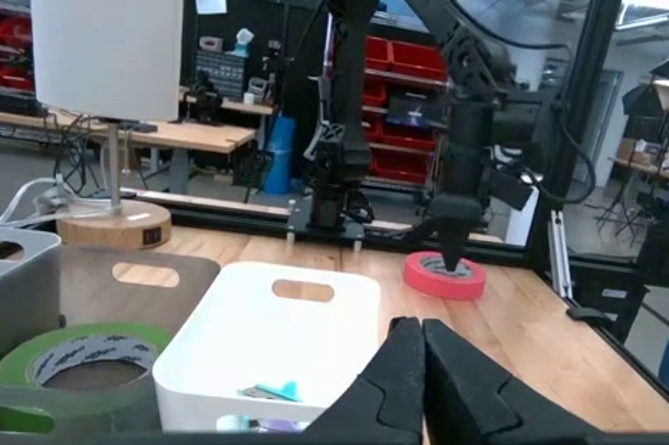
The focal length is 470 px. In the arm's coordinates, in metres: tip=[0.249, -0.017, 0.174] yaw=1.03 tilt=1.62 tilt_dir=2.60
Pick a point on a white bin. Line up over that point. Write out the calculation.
White bin: at (257, 338)
Going straight down, the gripper lands: below the image
Error right in the image: about -0.097 m
Error up in the image: about 0.284 m
Image right, in the arm's axes = (cos(yaw), sin(yaw)) = (cos(1.03), sin(1.03)) = (0.515, 0.857)
Image up, in the arm's axes = (-sin(yaw), cos(yaw)) = (-0.857, 0.515)
Move = error right * image right + error up * image up = -0.097 * (0.515, 0.857) + 0.284 * (-0.857, 0.515) = (-0.293, 0.063) m
Goal = tip + move = (0.249, -0.017) + (-0.293, 0.063) = (-0.044, 0.046) m
Distance to move = sqrt((-0.293)^2 + 0.063^2) = 0.300 m
Lined up before moving (within 0.02 m)? 0.300 >= 0.02, so no
